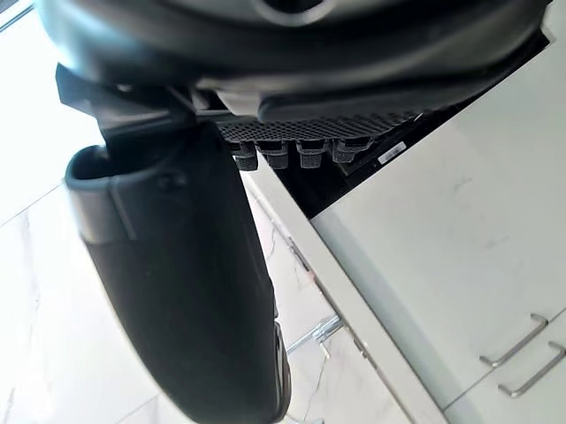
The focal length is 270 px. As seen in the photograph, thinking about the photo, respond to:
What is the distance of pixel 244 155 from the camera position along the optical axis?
0.13m

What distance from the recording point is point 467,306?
17.26 inches

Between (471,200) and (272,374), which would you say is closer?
(272,374)

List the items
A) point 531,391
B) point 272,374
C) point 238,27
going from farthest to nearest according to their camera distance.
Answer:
point 531,391 → point 272,374 → point 238,27

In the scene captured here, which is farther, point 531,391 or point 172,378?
point 531,391

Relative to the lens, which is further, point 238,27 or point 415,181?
point 415,181

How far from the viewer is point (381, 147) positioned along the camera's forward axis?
0.48 metres

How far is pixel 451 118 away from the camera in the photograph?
0.49m

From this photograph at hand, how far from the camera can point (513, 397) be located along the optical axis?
41.5 cm

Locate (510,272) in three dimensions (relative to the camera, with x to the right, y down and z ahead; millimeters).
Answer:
(371, 94, 448)

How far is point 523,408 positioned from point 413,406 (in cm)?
19.5

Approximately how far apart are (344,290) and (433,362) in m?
0.18

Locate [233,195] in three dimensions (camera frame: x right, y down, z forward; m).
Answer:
(-0.013, -0.005, 0.062)

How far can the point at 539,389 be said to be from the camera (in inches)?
16.38

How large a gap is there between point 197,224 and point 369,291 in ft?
1.41

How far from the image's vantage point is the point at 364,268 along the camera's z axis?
0.44 m

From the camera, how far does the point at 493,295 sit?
0.44 metres

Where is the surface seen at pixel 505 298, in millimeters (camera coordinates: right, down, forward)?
(357, 135, 441)

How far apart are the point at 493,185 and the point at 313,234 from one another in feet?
1.09

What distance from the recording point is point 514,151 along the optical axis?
48.0 centimetres

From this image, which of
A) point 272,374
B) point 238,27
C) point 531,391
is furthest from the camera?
point 531,391

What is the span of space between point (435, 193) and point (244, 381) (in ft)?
1.62

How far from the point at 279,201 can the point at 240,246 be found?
377mm
